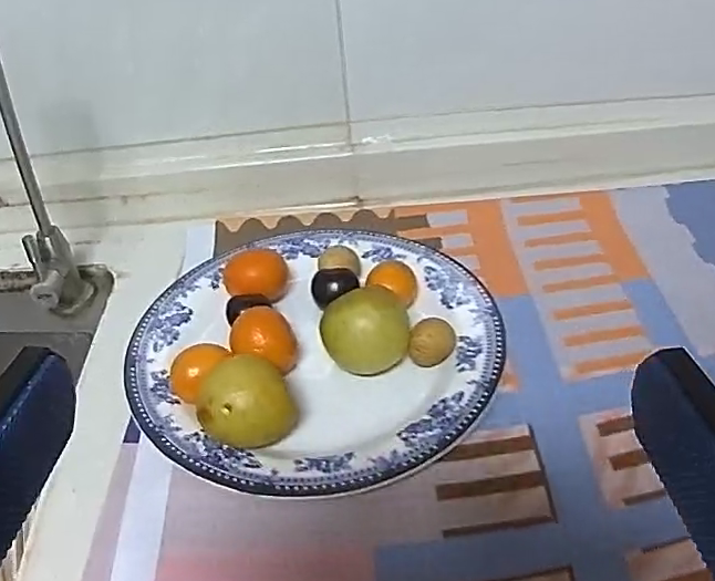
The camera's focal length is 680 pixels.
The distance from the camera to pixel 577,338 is 396 millimeters.
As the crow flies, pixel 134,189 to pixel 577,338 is 350 millimeters.
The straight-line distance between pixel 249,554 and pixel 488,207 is 312 millimeters.
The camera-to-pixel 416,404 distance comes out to 365 millimeters.
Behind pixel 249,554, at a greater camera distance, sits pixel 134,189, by 216 millimeters.
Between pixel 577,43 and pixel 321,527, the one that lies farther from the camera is pixel 577,43.
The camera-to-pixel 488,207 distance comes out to 504 millimeters.
